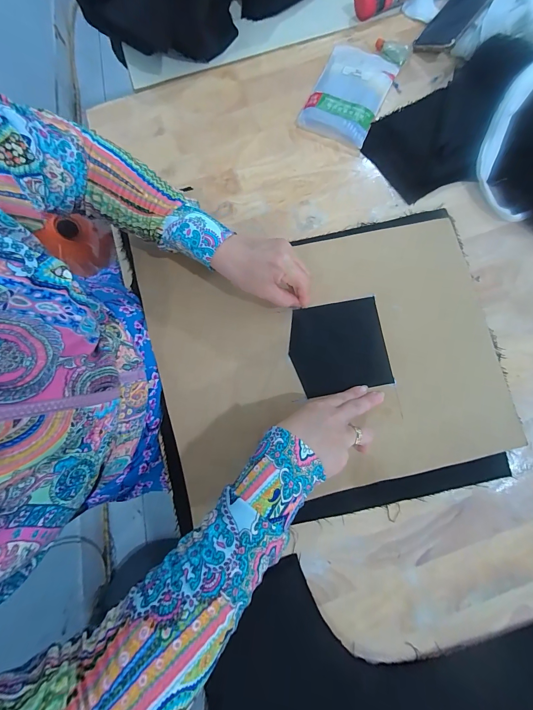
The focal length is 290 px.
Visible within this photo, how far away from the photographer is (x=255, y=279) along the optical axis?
1.065 feet

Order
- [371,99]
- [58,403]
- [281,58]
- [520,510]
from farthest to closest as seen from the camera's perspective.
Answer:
[281,58], [371,99], [520,510], [58,403]

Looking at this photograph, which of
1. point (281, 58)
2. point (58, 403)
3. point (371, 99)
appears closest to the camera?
point (58, 403)

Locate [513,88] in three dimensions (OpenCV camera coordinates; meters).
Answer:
(0.334, -0.360, 0.314)

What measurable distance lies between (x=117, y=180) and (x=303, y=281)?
221 mm

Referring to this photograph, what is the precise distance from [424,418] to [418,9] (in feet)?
2.25

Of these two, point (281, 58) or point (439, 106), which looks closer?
point (439, 106)

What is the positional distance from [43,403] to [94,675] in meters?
0.17

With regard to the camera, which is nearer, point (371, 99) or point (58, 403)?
point (58, 403)

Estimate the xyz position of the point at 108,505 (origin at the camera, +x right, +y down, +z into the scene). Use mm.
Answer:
(-516, 493, 1157)

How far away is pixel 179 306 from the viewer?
0.40 m

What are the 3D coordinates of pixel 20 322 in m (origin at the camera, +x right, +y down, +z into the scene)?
(-0.171, -0.028, 0.231)

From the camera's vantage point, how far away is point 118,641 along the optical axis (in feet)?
0.72

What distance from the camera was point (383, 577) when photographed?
13.92 inches

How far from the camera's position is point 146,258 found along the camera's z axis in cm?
41.2

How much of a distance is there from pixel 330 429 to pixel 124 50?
0.73 metres

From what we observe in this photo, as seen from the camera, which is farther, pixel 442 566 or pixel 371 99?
pixel 371 99

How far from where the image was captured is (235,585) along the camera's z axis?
233 millimetres

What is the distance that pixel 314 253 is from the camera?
0.38 m

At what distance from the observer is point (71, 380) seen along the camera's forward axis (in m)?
0.24

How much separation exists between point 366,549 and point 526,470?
21.5 cm

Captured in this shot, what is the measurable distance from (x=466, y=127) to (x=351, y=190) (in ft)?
0.57

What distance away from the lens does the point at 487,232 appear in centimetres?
36.9
